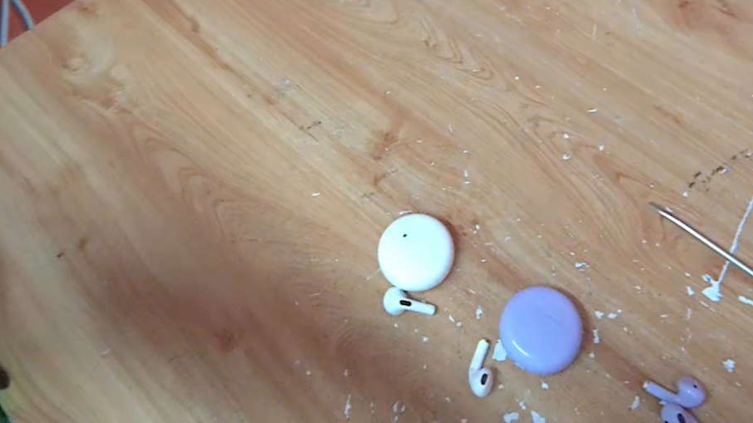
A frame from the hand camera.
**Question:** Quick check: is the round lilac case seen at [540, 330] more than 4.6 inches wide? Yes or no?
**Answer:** no

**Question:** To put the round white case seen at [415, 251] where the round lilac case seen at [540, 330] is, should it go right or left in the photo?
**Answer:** right

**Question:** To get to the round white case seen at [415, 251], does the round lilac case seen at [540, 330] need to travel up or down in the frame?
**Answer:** up

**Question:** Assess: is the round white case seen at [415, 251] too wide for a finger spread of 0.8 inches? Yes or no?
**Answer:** yes

